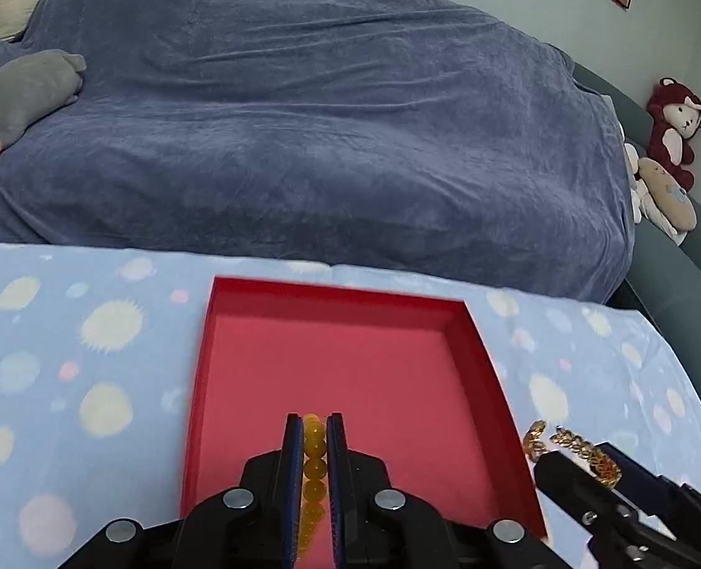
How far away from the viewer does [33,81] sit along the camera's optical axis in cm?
64.1

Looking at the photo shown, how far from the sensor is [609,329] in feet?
1.67

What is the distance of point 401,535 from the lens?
62 mm

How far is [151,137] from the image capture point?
2.399 feet

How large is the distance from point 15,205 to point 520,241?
4.066 ft

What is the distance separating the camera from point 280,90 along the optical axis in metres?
0.98

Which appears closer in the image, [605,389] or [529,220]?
[605,389]

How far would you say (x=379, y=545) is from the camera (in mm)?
62

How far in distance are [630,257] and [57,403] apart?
1.43 metres

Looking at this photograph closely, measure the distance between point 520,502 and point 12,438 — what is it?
0.40 m

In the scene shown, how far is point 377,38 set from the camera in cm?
102.7

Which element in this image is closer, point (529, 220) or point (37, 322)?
point (37, 322)

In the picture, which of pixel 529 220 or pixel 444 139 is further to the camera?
pixel 444 139

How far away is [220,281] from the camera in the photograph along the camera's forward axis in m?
0.32

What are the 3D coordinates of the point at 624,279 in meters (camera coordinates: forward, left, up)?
(1.052, -0.921, 0.045)

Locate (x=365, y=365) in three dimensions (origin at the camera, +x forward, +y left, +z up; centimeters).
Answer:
(34.2, -1.4, -7.3)

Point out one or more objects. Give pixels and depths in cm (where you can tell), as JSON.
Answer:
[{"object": "empty red tray", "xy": [214, 357]}, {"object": "grey plush", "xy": [21, 95], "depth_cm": 61.2}, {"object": "blue-covered sofa", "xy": [283, 108], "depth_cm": 96.1}, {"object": "orange bead bracelet", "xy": [312, 469]}]

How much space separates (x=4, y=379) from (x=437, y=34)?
141.9 cm
